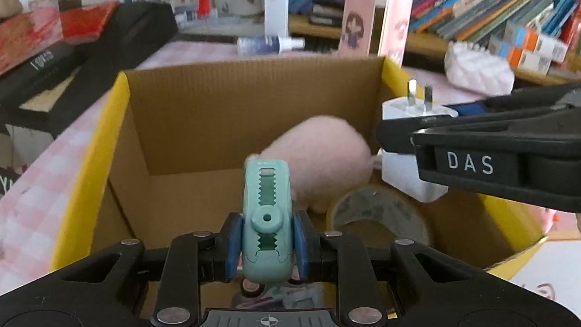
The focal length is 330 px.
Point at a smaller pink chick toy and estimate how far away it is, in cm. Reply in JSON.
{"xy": [329, 157], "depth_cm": 24.7}
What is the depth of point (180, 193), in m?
0.297
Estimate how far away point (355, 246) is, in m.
0.092
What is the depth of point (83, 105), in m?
0.431
